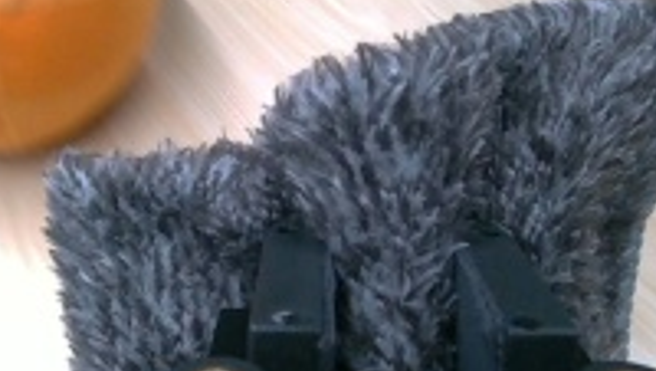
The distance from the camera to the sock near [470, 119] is 9.4 cm.
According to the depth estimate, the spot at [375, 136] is 9.2 cm from the camera.
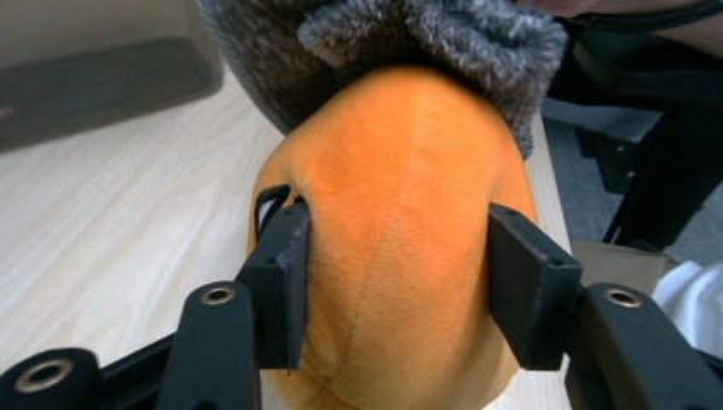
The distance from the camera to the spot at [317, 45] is 12.2 cm.
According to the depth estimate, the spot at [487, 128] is 11.8 cm from the camera.
